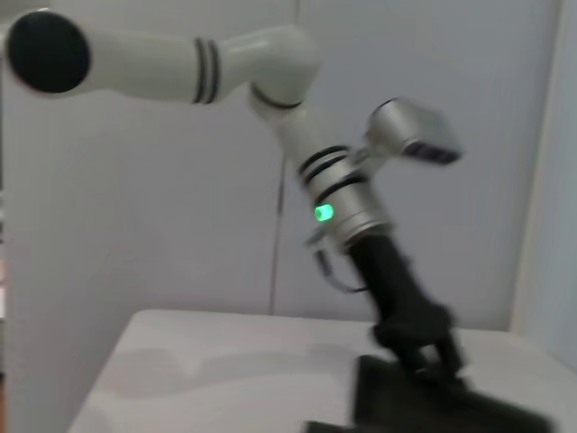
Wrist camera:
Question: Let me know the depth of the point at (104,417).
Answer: 45.0 centimeters.

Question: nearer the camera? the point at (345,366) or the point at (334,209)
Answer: The point at (334,209).

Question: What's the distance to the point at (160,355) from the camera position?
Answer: 57.2 centimeters.

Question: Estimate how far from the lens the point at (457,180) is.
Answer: 74.3 centimeters.

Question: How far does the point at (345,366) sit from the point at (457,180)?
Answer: 30.6 centimeters.

